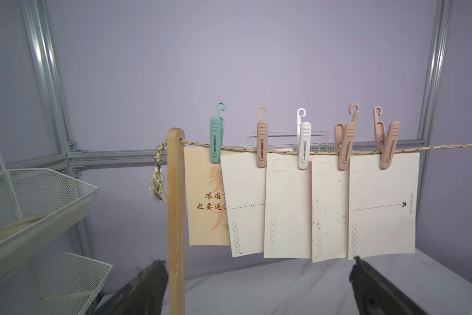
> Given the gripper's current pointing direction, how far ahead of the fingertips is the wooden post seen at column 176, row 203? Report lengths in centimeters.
Approximately 11.8 cm
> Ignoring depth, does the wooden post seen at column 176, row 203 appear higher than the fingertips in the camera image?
Yes
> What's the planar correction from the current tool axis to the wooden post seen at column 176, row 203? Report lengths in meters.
Left 0.102 m and down 0.052 m
